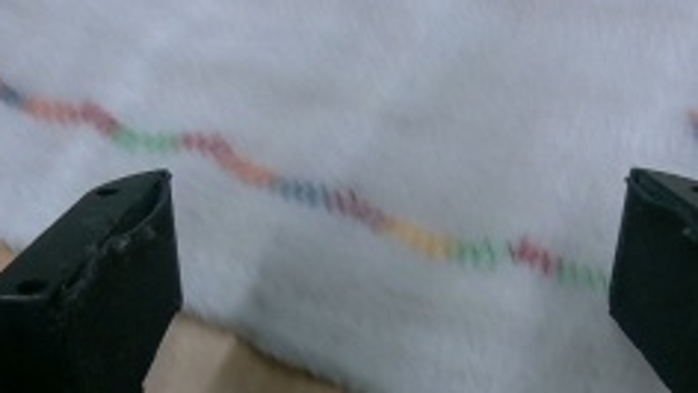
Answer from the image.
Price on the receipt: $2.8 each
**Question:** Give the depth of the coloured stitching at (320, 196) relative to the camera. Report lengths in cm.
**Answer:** 12.4 cm

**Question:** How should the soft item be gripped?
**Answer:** Pinch a fold or edge of the cloth gently, taking care not to snag the stitching.

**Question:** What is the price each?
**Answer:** $2.8

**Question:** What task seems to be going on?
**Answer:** Handling a cloth, perhaps grasping or folding it

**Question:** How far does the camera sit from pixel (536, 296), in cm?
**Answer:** 11.2 cm

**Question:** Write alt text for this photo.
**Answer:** Two black gripper fingers above a soft white cloth with a line of multicoloured stitching.

